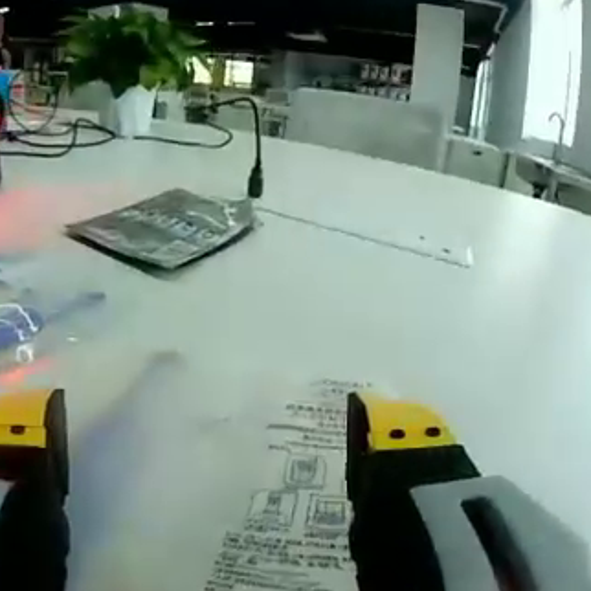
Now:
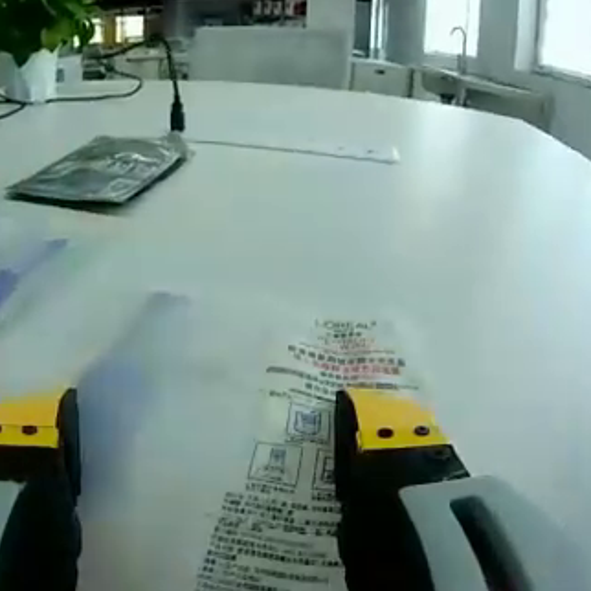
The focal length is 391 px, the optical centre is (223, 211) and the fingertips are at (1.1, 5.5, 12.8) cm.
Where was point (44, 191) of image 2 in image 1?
[102, 238]
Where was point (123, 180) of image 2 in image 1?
[183, 243]
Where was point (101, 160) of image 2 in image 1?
[167, 217]
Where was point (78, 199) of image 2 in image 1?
[130, 254]
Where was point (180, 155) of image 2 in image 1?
[247, 224]
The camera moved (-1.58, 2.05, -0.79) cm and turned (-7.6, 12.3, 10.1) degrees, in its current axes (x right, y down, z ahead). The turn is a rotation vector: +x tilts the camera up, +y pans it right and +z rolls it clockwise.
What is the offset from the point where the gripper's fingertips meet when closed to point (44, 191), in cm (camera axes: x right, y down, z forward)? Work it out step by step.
Match in image 1: (102, 238)
Lens distortion: too large to triangulate
Depth by eye: about 27.9 cm
Right of the camera: about -13.7 cm
Down from the camera: about -1.5 cm
Offset = (right, down, depth) - fingertips = (-13.7, -1.5, 27.9) - (1.1, 5.5, 12.8) = (-14.8, -7.0, 15.1) cm
If I closed now, would that point be between the fingertips? no
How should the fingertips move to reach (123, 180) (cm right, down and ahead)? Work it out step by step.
Match in image 1: (183, 243)
Lens distortion: too large to triangulate
Depth by eye: about 29.3 cm
Right of the camera = (x - centre x) * depth / focal length = (123 - 223) * 29.3 / 391 = -7.5 cm
Down from the camera = (y - centre y) * depth / focal length = (180 - 211) * 29.3 / 391 = -2.3 cm
Offset = (right, down, depth) - fingertips = (-7.5, -2.3, 29.3) - (1.1, 5.5, 12.8) = (-8.6, -7.8, 16.5) cm
If I closed now, would that point be between the fingertips? no
